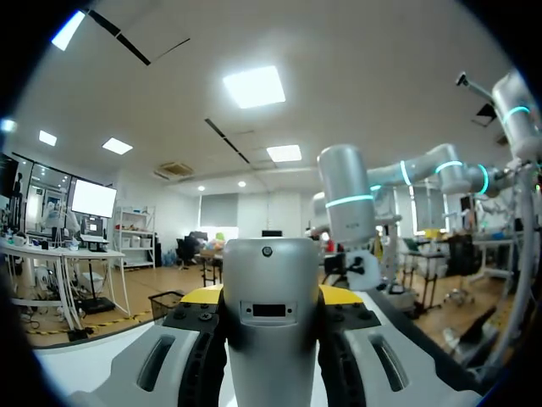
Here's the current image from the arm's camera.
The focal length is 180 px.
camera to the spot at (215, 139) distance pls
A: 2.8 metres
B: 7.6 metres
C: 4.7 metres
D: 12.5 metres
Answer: A
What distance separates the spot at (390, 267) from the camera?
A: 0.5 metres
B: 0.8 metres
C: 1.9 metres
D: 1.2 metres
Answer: C
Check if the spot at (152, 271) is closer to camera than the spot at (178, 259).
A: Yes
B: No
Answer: A
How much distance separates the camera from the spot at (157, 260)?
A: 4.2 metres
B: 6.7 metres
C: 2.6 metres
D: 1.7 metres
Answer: A
